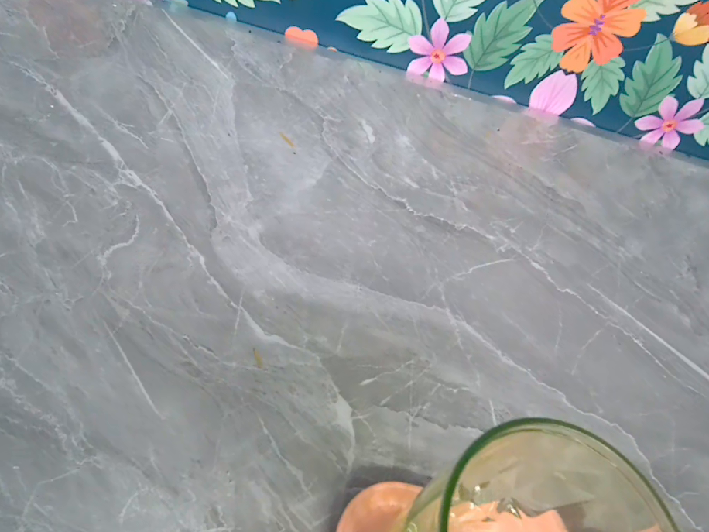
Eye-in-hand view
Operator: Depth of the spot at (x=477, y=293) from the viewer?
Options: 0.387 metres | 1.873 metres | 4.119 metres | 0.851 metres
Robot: 0.387 metres
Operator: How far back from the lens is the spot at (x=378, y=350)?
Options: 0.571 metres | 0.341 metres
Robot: 0.341 metres
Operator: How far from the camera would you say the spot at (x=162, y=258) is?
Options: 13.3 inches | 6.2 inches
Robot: 13.3 inches
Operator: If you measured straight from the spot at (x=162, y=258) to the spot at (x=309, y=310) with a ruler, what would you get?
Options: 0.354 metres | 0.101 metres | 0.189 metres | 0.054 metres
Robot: 0.101 metres
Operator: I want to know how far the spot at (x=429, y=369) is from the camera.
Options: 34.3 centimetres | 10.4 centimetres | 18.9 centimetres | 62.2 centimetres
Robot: 34.3 centimetres
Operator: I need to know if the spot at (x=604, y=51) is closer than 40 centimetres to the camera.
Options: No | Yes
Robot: No
